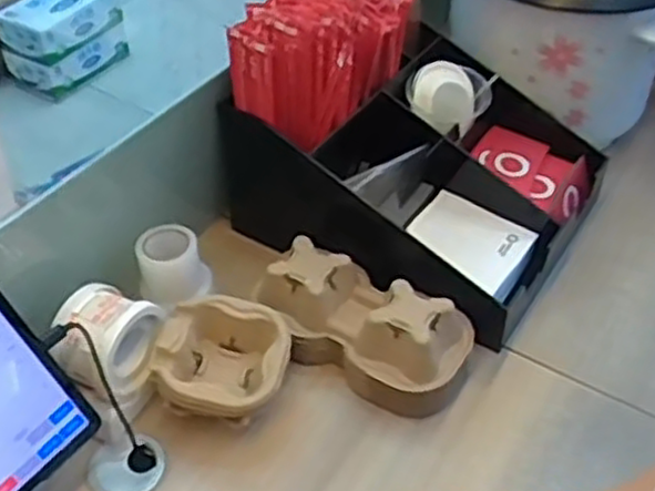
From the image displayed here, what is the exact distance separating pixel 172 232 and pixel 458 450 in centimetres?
32.4

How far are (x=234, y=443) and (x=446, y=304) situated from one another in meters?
0.229

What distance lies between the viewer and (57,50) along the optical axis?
2.560 metres

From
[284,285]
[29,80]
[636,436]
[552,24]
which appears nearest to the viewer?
[636,436]

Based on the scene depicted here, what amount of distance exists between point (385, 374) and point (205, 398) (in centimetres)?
16.0

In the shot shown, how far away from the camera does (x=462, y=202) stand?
846 millimetres

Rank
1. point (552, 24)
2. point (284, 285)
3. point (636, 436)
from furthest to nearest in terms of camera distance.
point (552, 24) > point (284, 285) > point (636, 436)

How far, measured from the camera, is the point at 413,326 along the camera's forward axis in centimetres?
70.3

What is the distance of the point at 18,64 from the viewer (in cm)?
257.4

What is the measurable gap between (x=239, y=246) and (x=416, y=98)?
25.7 centimetres

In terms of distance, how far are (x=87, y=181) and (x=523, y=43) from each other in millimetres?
480

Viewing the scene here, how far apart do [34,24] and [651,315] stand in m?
2.276

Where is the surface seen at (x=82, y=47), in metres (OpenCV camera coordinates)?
(-0.794, -0.643, 2.628)

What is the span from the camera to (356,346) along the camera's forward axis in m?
0.720

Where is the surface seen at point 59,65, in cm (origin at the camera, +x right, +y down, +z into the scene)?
(-86.4, -57.8, 261.1)

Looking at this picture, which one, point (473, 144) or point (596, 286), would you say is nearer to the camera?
point (596, 286)

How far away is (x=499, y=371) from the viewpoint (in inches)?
29.54

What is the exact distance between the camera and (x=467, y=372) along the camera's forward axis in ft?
2.461

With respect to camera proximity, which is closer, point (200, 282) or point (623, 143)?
point (200, 282)

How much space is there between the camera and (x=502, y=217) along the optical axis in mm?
843

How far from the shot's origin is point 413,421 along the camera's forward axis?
0.715m

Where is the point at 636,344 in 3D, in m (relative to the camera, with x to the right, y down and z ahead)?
(0.305, 0.097, 0.783)

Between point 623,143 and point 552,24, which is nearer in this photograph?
point 552,24
